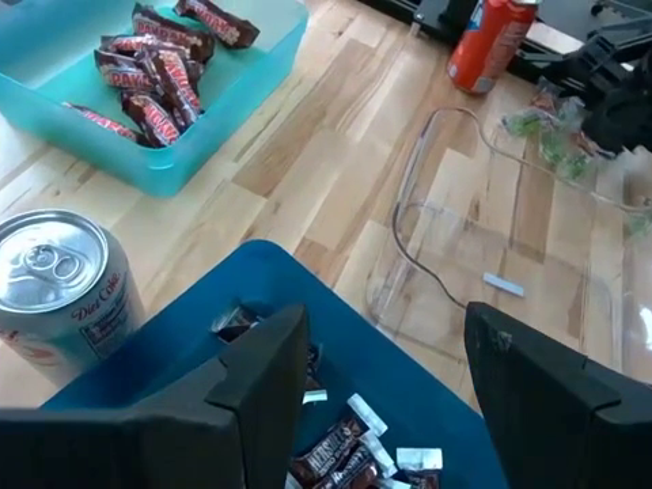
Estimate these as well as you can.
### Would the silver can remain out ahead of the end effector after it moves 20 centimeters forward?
no

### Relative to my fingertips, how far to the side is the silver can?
left by 14.1 centimeters

